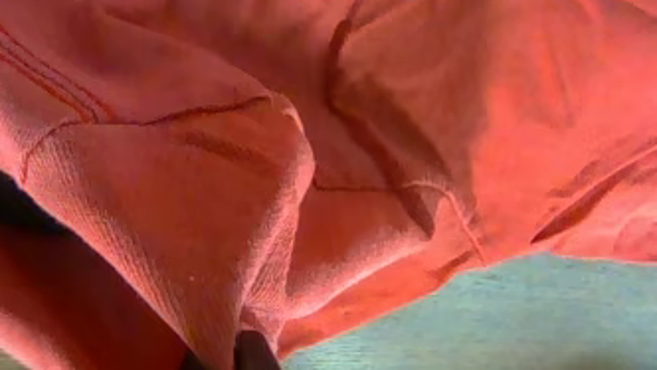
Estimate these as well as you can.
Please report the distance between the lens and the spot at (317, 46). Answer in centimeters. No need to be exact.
19 cm.
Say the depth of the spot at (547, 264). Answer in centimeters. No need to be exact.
30 cm.
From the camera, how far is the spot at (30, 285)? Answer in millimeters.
170 mm.
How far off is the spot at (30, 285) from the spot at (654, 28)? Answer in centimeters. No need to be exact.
22 cm.
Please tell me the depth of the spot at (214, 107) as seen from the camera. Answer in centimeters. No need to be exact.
16 cm.
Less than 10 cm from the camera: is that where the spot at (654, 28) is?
No.
